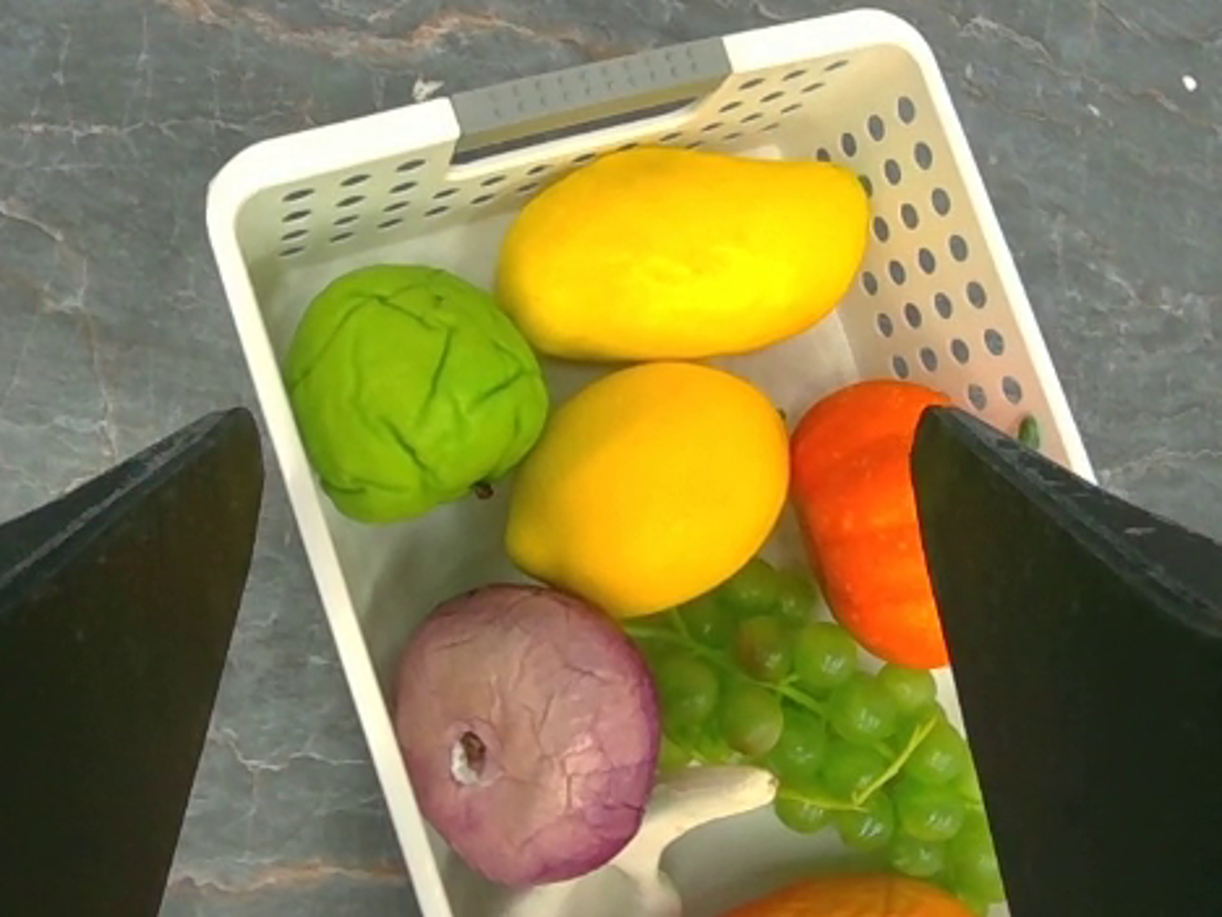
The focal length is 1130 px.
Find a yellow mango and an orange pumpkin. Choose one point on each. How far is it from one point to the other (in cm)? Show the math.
Yellow mango: at (685, 252), depth ≈ 32.2 cm
Orange pumpkin: at (862, 421), depth ≈ 32.0 cm
Difference in the image plane ≈ 6.9 cm
Depth difference = 32.2 - 32.0 = 0.2 cm
Total distance = sqrt(difference in the image plane^2 + depth difference^2) = sqrt(6.9^2 + 0.2^2) = 6.9 cm
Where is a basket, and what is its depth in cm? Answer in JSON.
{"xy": [400, 186], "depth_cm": 30.3}
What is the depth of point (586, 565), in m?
0.30
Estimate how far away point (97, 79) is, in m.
0.34
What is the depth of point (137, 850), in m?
0.11
